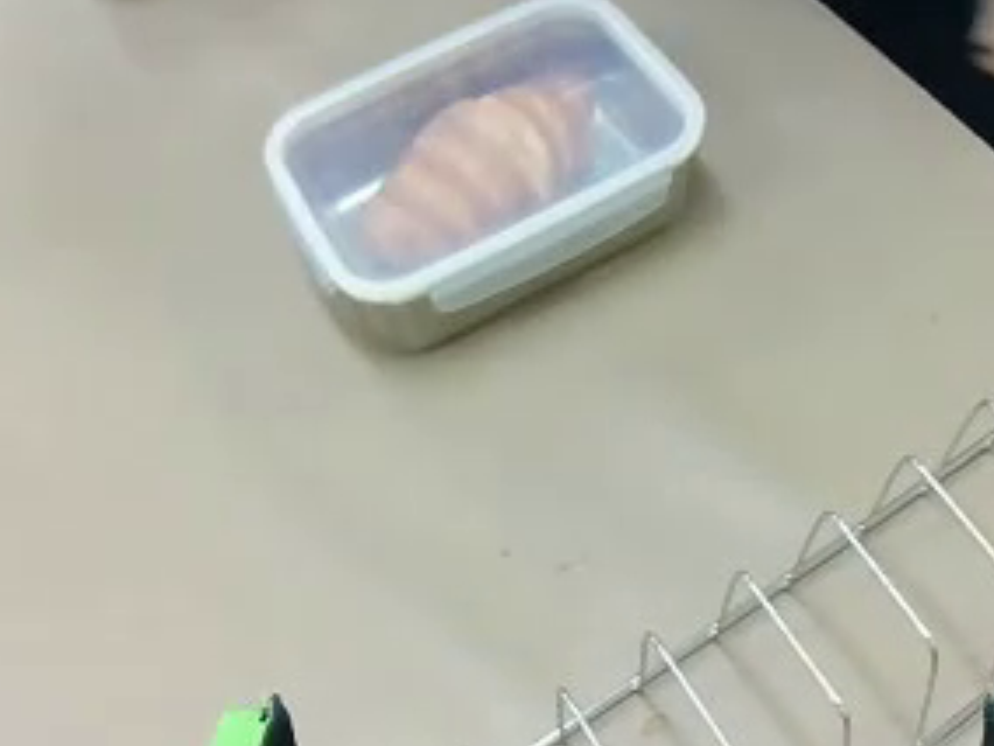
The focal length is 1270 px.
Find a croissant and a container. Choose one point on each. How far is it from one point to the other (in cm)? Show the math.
Croissant: pixel (495, 155), depth ≈ 60.9 cm
Container: pixel (596, 85), depth ≈ 64.6 cm
Difference in the image plane ≈ 6.6 cm
Depth difference = 64.6 − 60.9 = 3.7 cm
Total distance = √(difference in the image plane² + depth difference²) = √(6.6² + 3.7²) = 7.6 cm
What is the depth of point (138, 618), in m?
0.528
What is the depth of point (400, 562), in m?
0.532
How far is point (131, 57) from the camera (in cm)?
72.4
